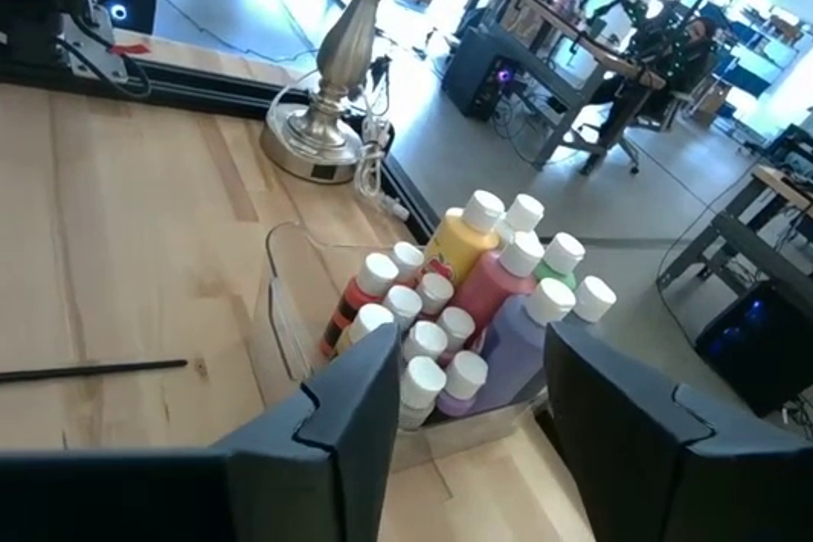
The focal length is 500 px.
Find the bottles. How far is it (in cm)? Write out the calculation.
Pixel: (462, 315)
Edge pixels: (450, 308), (464, 343)
Size in pixels = sqrt((464 - 450)**2 + (343 - 308)**2) = 38 px
Physical size ~ 2.9 cm
Distance from the camera = focal length * physical size / size in pixels = 500 * 2.9 / 38 = 38.2 cm
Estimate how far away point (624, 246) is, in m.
3.07
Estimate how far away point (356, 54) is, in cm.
55.9
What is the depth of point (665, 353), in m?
2.37
